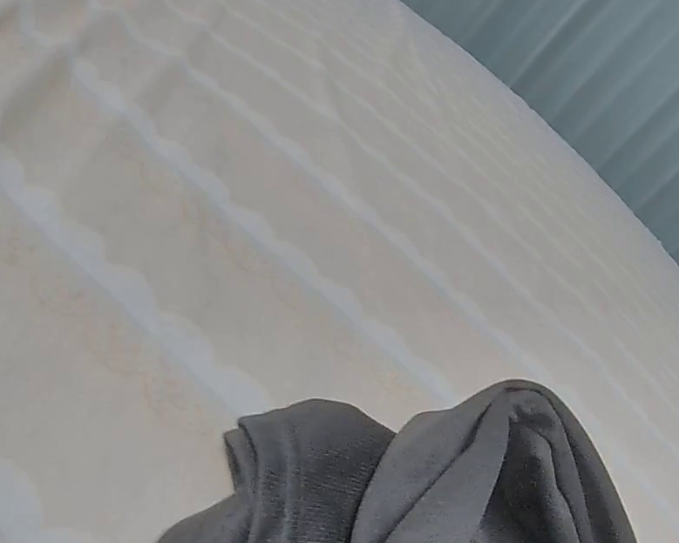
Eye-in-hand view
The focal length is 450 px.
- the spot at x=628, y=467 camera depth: 9.5 inches.
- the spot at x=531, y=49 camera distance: 53.1 inches.
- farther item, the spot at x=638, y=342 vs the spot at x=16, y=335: The spot at x=638, y=342.
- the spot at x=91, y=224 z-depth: 6.8 inches.
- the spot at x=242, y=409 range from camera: 5.8 inches.
